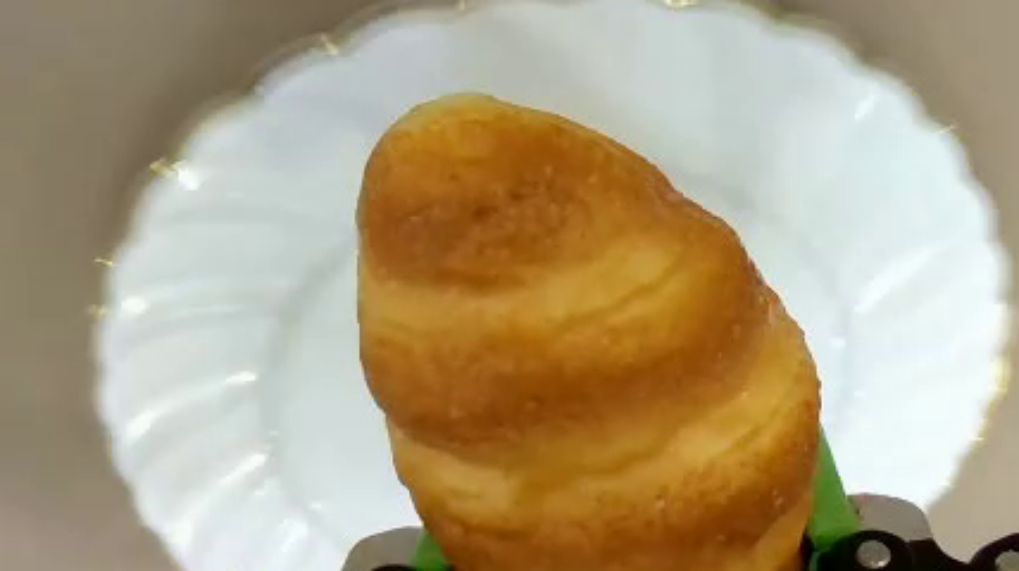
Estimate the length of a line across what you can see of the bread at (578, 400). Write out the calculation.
Real size ~ 5.0 cm
Endpoints: (406, 482), (778, 306)
Size in the image = sqrt((778 - 406)**2 + (482 - 306)**2) = 412 px
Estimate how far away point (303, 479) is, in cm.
20.1
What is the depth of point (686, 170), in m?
0.165
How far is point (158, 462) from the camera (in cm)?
18.8
